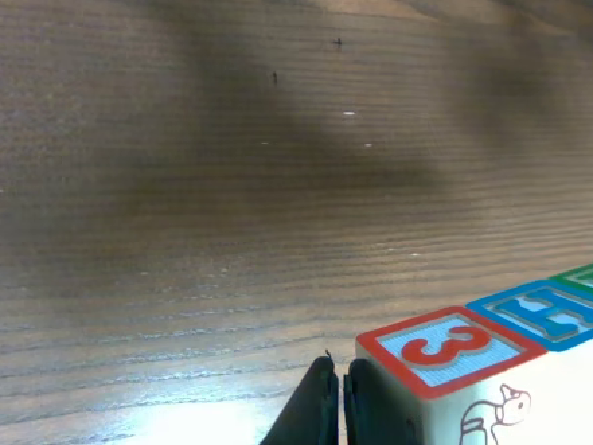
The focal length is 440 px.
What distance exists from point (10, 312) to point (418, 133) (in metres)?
0.190

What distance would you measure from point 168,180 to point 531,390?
0.152 metres

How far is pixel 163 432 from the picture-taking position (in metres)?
0.176

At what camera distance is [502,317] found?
100 mm

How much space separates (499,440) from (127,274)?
0.145 meters

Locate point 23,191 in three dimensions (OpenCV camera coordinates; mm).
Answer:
(-101, -11, 173)

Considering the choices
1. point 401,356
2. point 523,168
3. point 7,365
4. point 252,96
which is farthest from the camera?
point 523,168

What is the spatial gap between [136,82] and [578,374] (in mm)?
185

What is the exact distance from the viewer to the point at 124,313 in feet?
0.581

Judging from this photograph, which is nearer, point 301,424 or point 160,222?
point 301,424

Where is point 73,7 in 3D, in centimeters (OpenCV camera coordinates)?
(-8.8, -8.6, 18.4)

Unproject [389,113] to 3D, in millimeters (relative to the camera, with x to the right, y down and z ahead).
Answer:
(47, -55, 216)

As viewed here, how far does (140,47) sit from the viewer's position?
0.189m

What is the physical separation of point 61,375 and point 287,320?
87mm

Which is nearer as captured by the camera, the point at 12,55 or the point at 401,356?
the point at 401,356

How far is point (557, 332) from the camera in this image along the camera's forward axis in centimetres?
9.3

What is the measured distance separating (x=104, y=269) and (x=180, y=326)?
0.037m

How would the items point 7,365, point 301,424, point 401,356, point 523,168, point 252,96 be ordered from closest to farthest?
point 301,424 → point 401,356 → point 7,365 → point 252,96 → point 523,168

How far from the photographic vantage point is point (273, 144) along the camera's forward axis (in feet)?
0.653

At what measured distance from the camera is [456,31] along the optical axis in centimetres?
23.2

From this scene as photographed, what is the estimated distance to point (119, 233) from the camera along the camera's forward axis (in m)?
0.179

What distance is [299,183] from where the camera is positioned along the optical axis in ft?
0.657

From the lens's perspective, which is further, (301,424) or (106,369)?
(106,369)
